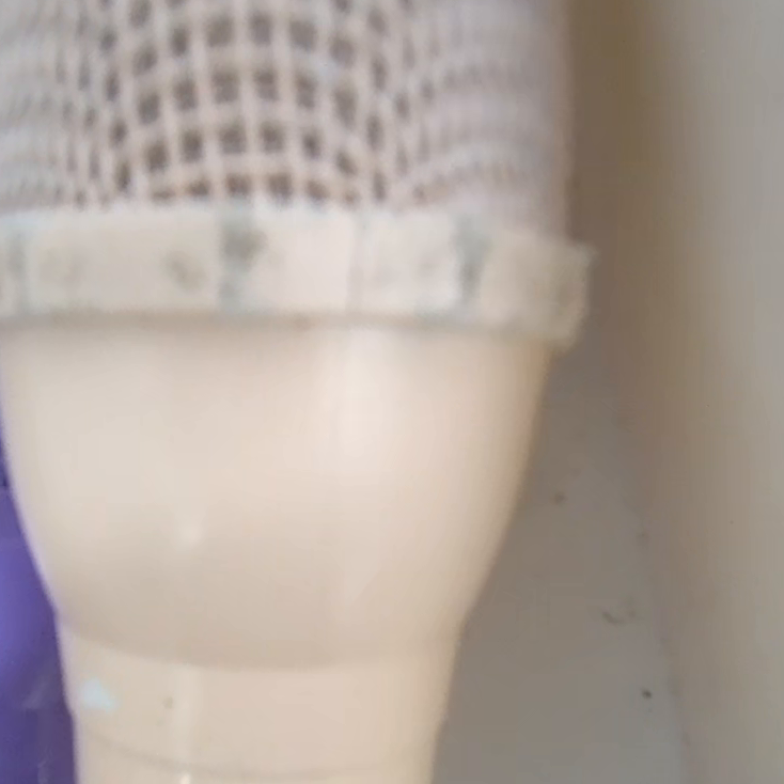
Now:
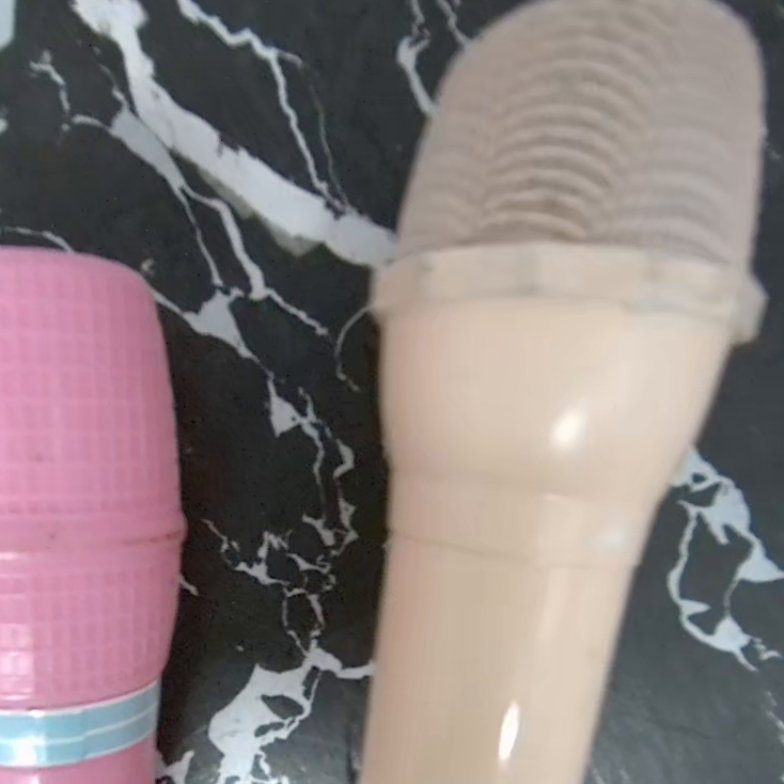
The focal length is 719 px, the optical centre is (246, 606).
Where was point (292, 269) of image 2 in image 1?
out of view
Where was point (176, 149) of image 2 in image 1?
out of view
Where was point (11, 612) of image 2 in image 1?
moved
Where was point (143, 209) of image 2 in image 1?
out of view
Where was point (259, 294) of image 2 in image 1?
out of view
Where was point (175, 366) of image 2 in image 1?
out of view
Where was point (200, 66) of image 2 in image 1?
out of view
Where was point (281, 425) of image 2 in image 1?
out of view
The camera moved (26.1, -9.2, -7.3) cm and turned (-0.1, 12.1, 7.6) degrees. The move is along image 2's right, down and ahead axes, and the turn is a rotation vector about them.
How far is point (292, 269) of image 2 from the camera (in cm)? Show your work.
Match in image 1: out of view, so can't triangulate
Estimated depth ≈ 12.8 cm
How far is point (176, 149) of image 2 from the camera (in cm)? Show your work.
Match in image 1: out of view, so can't triangulate
Estimated depth ≈ 12.7 cm
